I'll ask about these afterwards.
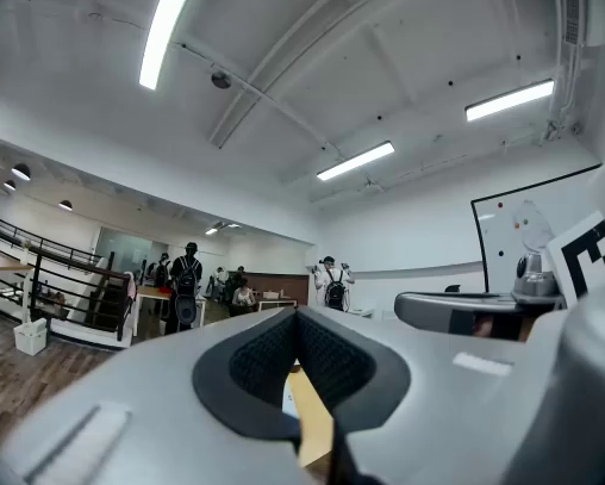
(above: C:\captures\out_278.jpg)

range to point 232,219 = 3.07 metres.
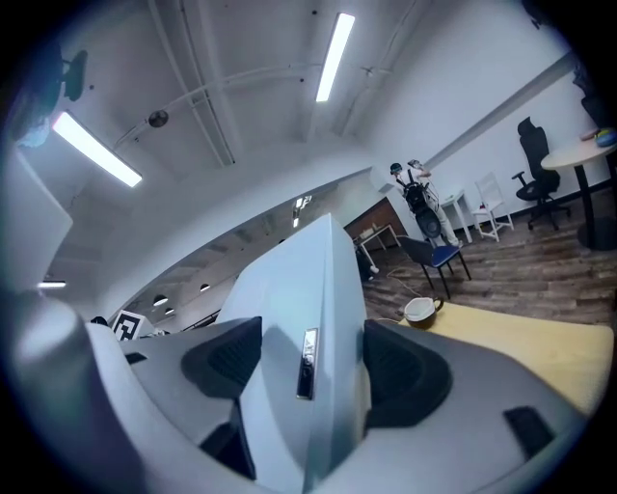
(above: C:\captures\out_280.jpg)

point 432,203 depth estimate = 1.85 metres.
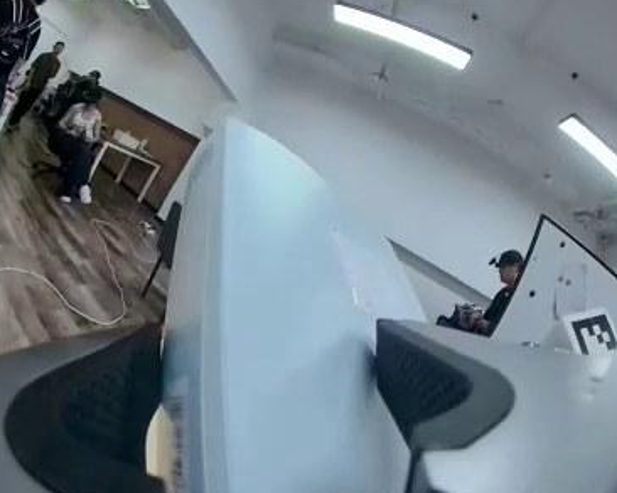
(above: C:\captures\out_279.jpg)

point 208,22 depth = 1.94 metres.
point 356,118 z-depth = 3.26 metres.
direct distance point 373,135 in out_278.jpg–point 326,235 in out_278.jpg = 2.64 metres.
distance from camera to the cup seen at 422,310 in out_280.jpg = 0.38 metres.
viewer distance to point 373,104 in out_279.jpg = 3.23 metres.
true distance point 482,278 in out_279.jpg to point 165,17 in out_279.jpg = 4.87 metres.
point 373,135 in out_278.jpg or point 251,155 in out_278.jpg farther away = Point 251,155 in out_278.jpg.
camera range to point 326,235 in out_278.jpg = 4.61 metres.
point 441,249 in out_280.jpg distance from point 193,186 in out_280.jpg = 4.24 metres.
